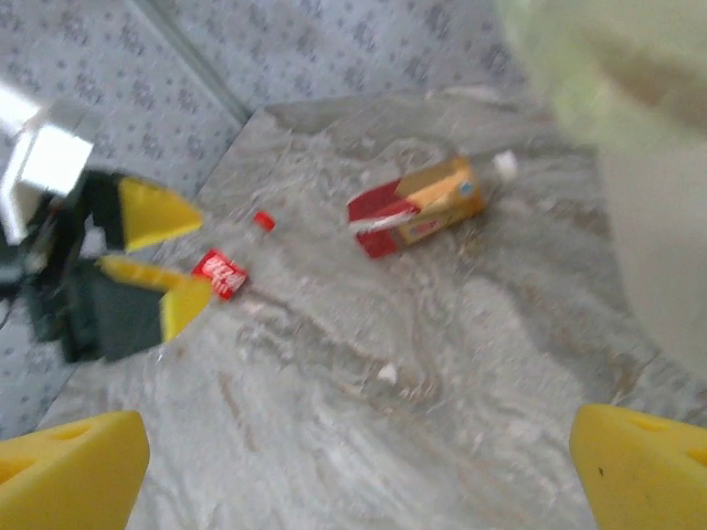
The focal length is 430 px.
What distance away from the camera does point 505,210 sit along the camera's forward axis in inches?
18.07

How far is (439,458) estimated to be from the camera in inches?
14.12

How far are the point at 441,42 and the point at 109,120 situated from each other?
549mm

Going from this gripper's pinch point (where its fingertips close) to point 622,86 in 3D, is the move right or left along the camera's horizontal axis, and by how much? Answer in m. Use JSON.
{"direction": "right", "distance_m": 0.088}

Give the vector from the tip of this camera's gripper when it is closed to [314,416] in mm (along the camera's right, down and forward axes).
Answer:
(-42, 118, 342)

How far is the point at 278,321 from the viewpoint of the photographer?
0.528 m

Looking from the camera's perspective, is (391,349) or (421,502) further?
(391,349)

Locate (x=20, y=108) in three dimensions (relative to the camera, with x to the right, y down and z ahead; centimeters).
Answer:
(-17.0, -8.0, 21.7)

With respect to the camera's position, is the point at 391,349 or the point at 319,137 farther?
the point at 319,137

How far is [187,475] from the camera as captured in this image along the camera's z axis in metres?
0.472

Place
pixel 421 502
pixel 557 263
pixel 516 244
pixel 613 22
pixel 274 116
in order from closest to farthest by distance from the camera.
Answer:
1. pixel 613 22
2. pixel 421 502
3. pixel 557 263
4. pixel 516 244
5. pixel 274 116

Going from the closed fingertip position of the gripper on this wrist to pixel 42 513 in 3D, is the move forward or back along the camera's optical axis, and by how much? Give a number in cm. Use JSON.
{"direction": "back", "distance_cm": 2.9}

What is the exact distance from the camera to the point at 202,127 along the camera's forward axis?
850mm

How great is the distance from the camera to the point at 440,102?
0.606m

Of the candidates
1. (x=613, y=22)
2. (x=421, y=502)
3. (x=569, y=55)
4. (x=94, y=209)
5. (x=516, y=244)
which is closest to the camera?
(x=613, y=22)

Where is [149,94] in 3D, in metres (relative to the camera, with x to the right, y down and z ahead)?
(-0.365, -0.304, 0.761)

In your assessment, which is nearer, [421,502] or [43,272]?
[43,272]

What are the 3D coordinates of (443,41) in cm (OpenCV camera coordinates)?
(11.5, -29.0, 55.5)

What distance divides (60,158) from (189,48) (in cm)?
67.5

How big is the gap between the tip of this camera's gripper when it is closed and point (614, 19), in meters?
0.140

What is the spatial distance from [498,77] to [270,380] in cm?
47.9

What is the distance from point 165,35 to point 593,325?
811 millimetres

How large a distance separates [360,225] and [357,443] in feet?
0.708

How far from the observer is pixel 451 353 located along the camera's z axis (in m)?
0.402

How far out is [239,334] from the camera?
1.806 feet

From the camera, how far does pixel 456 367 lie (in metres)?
0.394
